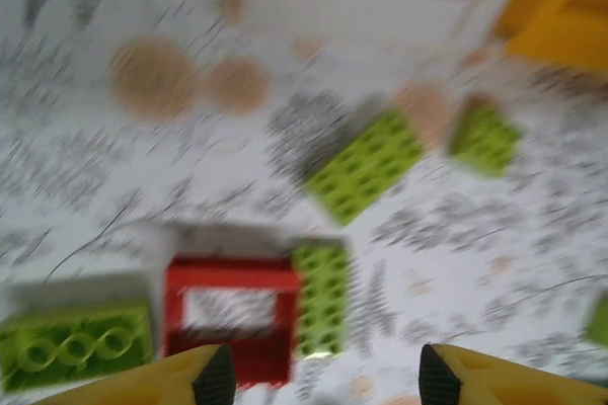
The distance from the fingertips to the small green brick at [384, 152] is 13.9 centimetres.
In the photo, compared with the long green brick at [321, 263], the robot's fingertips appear lower.
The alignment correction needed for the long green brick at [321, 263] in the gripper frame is 0.1 centimetres to the left and 4.5 centimetres down.
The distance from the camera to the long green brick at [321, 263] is 21.7 centimetres.
